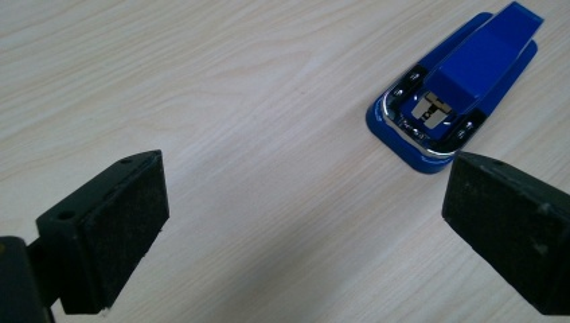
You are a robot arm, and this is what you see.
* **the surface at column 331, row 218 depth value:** 16 cm
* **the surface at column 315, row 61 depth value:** 20 cm
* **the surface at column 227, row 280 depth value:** 15 cm
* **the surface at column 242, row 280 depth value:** 15 cm
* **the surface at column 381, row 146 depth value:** 18 cm
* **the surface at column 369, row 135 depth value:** 18 cm
